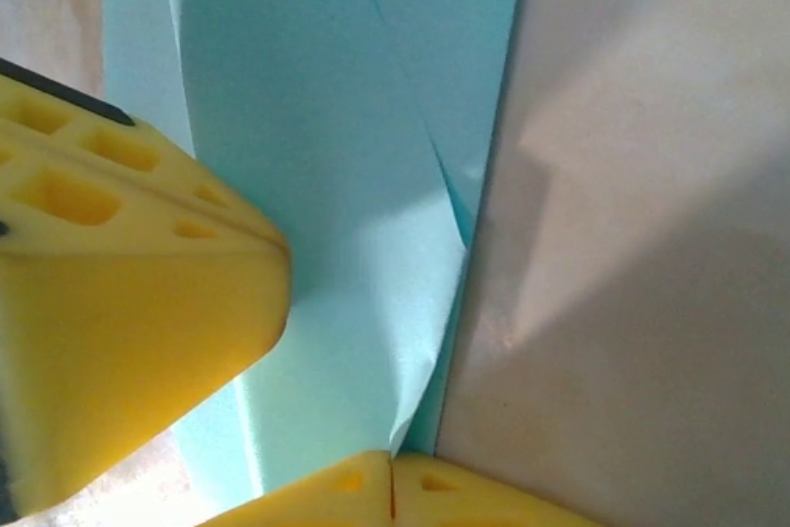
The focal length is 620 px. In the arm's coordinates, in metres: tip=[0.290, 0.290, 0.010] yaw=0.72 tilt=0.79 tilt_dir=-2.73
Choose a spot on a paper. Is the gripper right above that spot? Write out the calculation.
Paper: pixel (343, 0)
Spot straight below the gripper: (395, 480)
Error right in the picture ≈ -0.007 m
Error up in the picture ≈ 0.070 m
Picture right, in the arm's axes = (cos(yaw), sin(yaw)) = (cos(0.72), sin(0.72)) = (0.752, 0.659)
Picture up, in the arm's axes = (-sin(yaw), cos(yaw)) = (-0.659, 0.752)
Move = error right × picture right + error up × picture up = -0.007 × (0.752, 0.659) + 0.070 × (-0.659, 0.752) = (-0.051, 0.048) m
Goal = tip + move = (0.290, 0.290) + (-0.051, 0.048) = (0.239, 0.338) m
Distance to move = √((-0.051)² + 0.048²) = 0.070 m
Lined up (within 0.02 m)? 0.070 ≥ 0.02, so no
